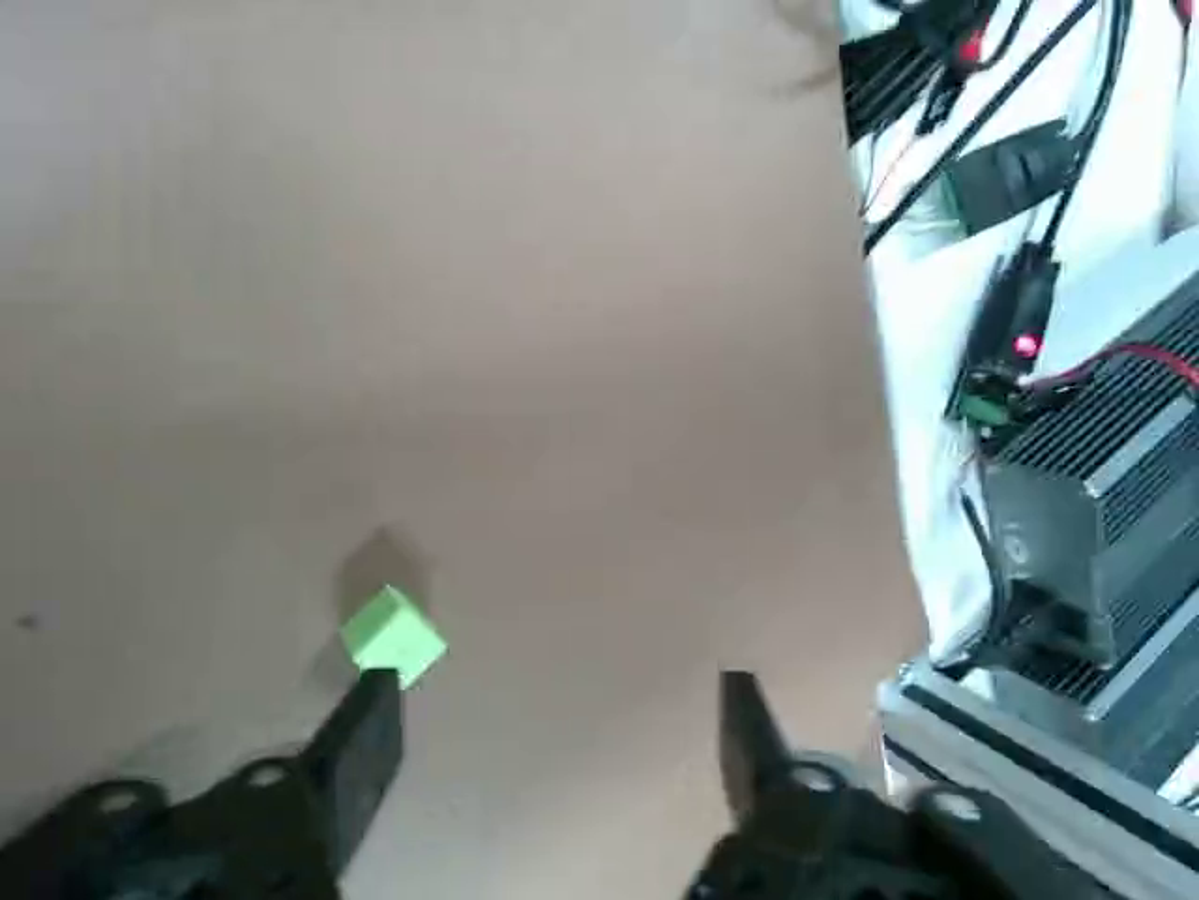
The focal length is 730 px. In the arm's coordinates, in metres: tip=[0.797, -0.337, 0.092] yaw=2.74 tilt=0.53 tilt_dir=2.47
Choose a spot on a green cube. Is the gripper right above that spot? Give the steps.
Green cube: pixel (394, 634)
Going straight down, the gripper lands at: (450, 564)
Offset right in the picture ≈ -0.024 m
Offset up in the picture ≈ -0.006 m
Picture right, in the arm's axes = (cos(yaw), sin(yaw)) = (cos(2.74), sin(2.74)) = (-0.920, 0.391)
Picture up, in the arm's axes = (-sin(yaw), cos(yaw)) = (-0.391, -0.920)
Move = offset right × picture right + offset up × picture up = -0.024 × (-0.920, 0.391) + (-0.006) × (-0.391, -0.920) = (0.024, -0.004) m
Goal = tip + move = (0.797, -0.337) + (0.024, -0.004) = (0.821, -0.341) m
Length of the move = √(0.024² + (-0.004)²) = 0.024 m
Lined up (within 0.02 m)? 0.024 ≥ 0.02, so no
